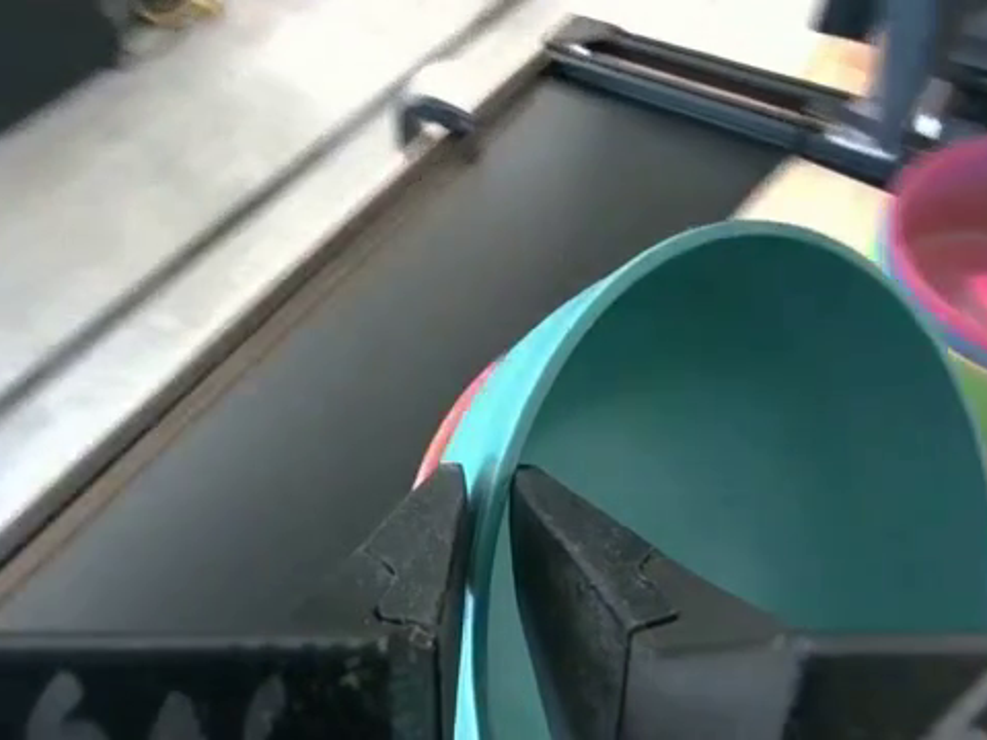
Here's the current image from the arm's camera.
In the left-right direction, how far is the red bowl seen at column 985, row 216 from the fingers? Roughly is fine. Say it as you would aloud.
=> right: two hundred seventeen millimetres
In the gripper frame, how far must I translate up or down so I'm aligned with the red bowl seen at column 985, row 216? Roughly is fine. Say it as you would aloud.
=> up: twenty-five millimetres
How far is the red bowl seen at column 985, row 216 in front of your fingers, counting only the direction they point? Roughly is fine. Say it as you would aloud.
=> one hundred seventy-nine millimetres
